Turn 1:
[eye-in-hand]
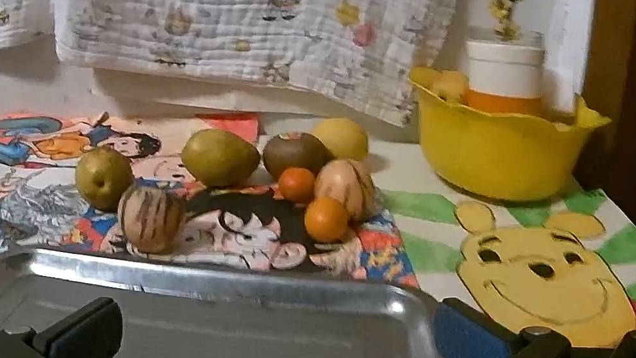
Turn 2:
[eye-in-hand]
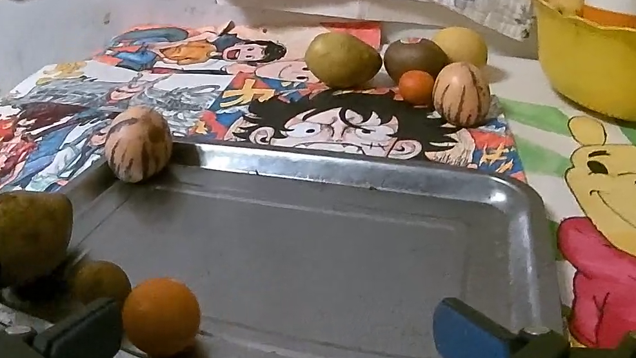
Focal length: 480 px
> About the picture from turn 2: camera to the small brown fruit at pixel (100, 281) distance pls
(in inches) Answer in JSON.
{"value_in": 8.4}
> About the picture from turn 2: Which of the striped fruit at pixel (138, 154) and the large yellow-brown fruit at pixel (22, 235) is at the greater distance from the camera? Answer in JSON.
{"value": "striped fruit"}
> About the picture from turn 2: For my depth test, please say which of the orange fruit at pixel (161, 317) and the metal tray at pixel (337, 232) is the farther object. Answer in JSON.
{"value": "metal tray"}
